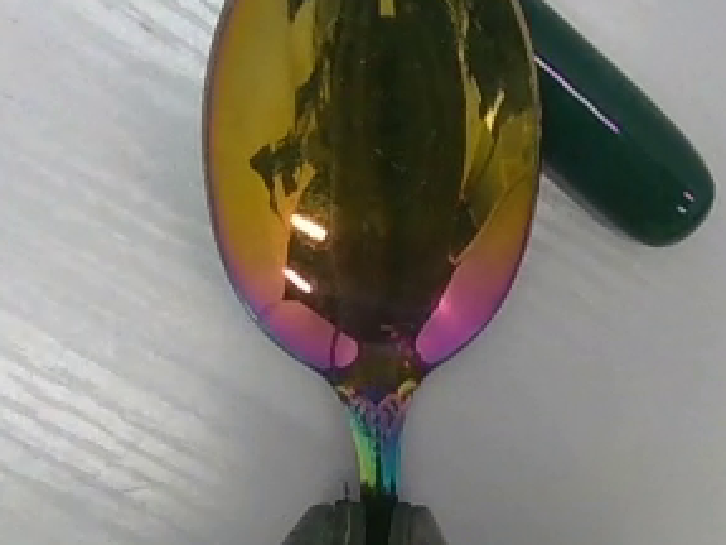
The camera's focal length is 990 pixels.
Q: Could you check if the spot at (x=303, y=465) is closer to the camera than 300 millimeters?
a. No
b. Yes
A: b
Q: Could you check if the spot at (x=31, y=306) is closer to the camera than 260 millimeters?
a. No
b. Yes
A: b
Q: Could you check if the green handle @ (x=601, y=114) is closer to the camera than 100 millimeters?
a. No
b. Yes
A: a
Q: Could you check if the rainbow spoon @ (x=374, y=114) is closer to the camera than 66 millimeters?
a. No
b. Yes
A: a
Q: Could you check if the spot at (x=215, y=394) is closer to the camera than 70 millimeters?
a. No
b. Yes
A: a
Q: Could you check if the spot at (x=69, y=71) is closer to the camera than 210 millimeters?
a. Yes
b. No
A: a
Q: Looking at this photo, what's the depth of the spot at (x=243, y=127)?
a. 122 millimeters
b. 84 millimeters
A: a
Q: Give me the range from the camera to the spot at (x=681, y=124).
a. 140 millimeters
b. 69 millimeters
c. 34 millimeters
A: a
